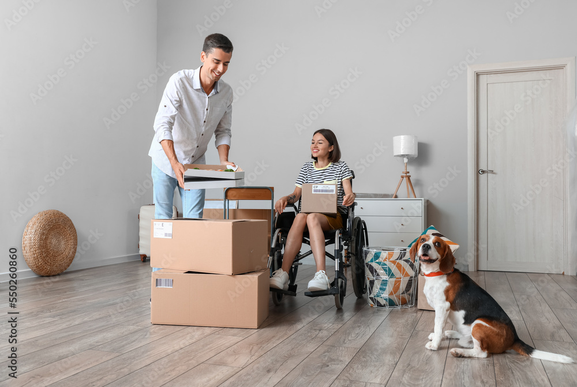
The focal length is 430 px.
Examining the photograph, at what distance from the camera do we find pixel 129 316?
2.16 meters

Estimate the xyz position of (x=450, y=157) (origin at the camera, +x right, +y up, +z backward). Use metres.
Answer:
(1.45, 0.33, -3.91)

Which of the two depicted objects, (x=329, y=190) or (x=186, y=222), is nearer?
(x=186, y=222)

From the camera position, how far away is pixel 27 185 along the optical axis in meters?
3.40

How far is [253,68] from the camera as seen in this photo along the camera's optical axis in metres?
4.63

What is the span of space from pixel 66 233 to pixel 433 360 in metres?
3.13

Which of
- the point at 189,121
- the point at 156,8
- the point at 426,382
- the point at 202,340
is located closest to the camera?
the point at 426,382

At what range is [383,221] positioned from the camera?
3.66m

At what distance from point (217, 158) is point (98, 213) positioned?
1.33 m

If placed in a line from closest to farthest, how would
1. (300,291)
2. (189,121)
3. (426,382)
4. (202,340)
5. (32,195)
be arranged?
(426,382) → (202,340) → (189,121) → (300,291) → (32,195)

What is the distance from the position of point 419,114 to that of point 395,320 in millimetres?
2438

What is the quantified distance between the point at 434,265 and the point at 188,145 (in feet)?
4.45

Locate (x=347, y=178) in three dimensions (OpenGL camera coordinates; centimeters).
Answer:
(35, 9, -259)

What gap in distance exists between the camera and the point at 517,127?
3789 mm

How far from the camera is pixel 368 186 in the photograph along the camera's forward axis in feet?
13.6

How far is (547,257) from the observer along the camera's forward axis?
3684mm

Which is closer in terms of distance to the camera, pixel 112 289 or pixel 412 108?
pixel 112 289

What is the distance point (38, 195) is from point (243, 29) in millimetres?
2630

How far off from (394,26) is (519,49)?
1.11 metres

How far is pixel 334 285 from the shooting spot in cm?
224

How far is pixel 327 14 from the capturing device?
14.3ft

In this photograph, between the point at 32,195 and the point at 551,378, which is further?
the point at 32,195

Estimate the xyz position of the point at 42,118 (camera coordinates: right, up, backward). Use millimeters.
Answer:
(-1981, 605, -3510)
